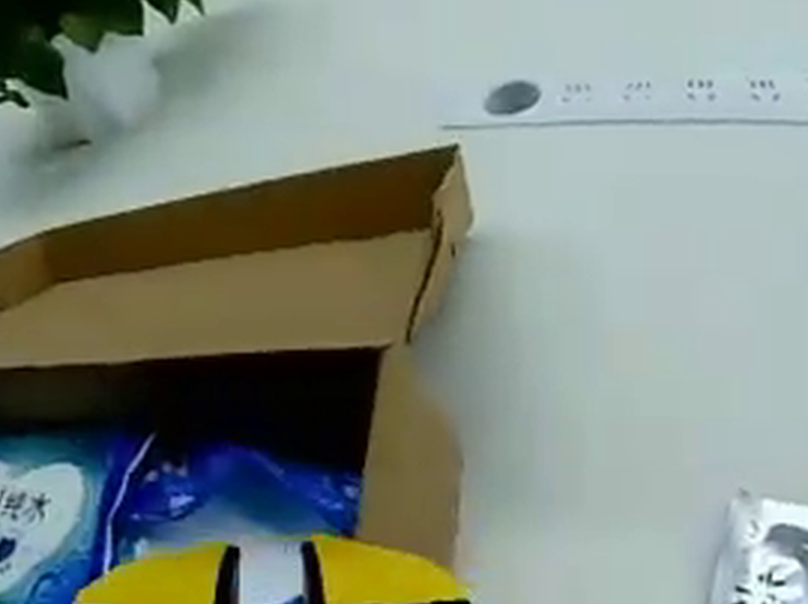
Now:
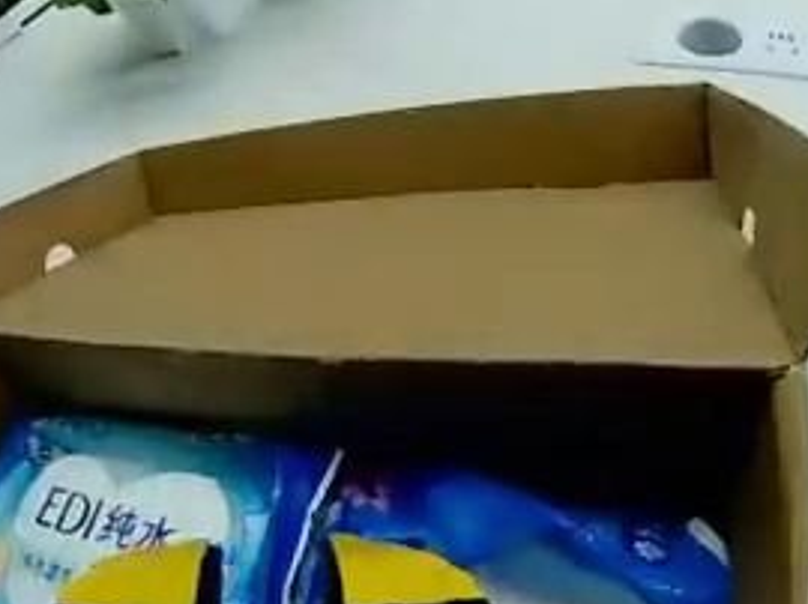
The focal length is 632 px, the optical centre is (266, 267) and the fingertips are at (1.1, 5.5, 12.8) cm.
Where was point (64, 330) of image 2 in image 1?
out of view
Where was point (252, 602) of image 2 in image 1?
[85, 550]
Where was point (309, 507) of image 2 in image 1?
[126, 474]
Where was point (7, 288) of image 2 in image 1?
out of view
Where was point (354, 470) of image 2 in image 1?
[168, 449]
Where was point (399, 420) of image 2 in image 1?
[178, 407]
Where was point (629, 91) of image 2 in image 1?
[393, 160]
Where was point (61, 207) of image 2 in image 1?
out of view
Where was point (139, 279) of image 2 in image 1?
[34, 323]
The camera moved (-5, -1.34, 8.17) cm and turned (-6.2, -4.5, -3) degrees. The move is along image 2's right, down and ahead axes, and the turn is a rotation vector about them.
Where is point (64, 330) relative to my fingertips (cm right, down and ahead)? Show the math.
In image 1: out of view, so can't triangulate
Estimated depth ≈ 21.1 cm
Right of the camera ≈ -7.0 cm
Down from the camera ≈ 2.2 cm
Offset = (right, down, depth) − fingertips = (-7.0, 2.2, 21.1) − (1.1, 5.5, 12.8) = (-8.1, -3.3, 8.3) cm
Would closing now pinch that exact spot? no
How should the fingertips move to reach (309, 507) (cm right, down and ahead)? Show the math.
In image 1: (126, 474)
Lens distortion: too large to triangulate
Estimated depth ≈ 16.4 cm
Right of the camera ≈ 1.2 cm
Down from the camera ≈ 6.6 cm
Offset = (right, down, depth) − fingertips = (1.2, 6.6, 16.4) − (1.1, 5.5, 12.8) = (0.1, 1.1, 3.6) cm
Would closing now pinch that exact spot? no
